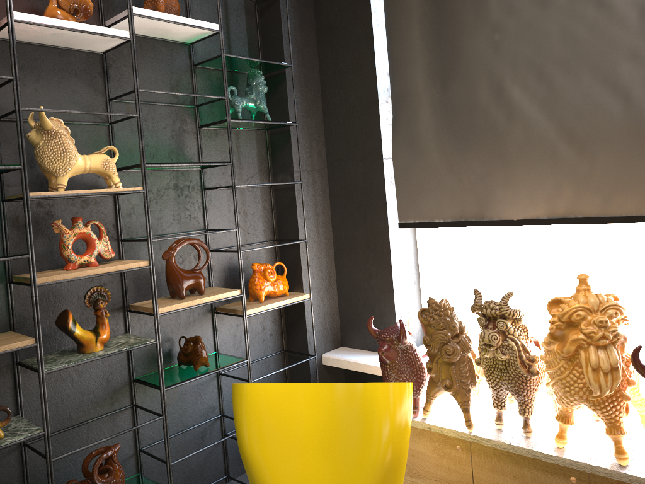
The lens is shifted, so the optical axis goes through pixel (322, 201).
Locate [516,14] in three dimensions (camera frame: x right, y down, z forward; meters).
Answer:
(0.91, -0.88, 2.63)

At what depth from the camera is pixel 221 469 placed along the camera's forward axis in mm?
3021

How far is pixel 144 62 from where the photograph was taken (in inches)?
110

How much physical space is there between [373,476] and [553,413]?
99cm

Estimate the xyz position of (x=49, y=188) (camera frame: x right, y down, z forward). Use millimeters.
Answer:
(-1144, -54, 2334)

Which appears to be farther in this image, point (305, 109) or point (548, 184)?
point (305, 109)

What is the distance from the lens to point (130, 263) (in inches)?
94.9

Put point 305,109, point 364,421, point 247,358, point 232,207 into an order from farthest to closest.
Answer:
point 305,109, point 232,207, point 247,358, point 364,421

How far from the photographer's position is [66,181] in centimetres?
227

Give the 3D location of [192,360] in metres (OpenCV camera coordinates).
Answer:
(-0.63, 0.77, 2.70)

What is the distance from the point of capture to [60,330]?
2438mm

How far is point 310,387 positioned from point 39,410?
4.08 feet

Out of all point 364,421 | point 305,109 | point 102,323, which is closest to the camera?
point 364,421

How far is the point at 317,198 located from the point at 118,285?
1292 mm

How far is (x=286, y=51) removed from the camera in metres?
3.29

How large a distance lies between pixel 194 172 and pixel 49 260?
0.86 metres

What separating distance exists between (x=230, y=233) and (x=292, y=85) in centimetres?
95

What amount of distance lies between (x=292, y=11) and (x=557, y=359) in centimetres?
242

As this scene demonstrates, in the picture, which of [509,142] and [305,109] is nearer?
[509,142]

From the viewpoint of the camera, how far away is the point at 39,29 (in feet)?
7.38

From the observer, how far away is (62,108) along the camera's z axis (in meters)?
2.49

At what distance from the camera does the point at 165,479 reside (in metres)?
2.77

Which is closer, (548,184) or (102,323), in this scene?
(102,323)
